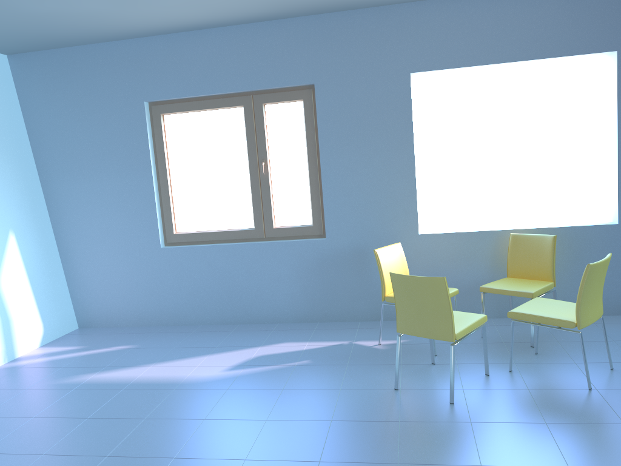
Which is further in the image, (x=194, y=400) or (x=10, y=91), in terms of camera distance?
(x=10, y=91)

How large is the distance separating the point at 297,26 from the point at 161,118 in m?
1.40

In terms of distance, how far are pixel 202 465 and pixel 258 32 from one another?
3266 mm

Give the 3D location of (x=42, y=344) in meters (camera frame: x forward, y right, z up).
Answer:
(4.54, -2.27, -0.95)

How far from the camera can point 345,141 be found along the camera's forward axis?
4.33 m

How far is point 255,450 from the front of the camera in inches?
102

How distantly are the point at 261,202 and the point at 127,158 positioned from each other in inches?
48.8

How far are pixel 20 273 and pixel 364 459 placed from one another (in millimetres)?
3364

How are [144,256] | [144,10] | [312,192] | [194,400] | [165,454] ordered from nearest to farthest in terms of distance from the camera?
[165,454] → [194,400] → [144,10] → [312,192] → [144,256]

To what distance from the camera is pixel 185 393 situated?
3.32 meters

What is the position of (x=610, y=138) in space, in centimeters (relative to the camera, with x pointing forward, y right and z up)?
(412, 230, 72)

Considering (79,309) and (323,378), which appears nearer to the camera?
(323,378)

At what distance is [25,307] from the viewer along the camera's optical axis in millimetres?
4406

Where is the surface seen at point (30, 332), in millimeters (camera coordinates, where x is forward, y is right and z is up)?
(4416, -2303, -814)

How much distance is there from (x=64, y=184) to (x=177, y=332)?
168 cm

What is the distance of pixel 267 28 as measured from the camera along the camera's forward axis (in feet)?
14.2

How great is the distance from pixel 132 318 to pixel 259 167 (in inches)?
71.4

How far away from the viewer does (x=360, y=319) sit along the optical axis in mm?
4513

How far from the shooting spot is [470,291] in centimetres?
432

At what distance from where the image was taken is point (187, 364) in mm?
3814

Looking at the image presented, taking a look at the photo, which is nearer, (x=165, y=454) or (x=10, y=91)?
(x=165, y=454)

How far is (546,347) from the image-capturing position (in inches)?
142

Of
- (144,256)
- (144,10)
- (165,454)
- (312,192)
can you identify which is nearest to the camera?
(165,454)
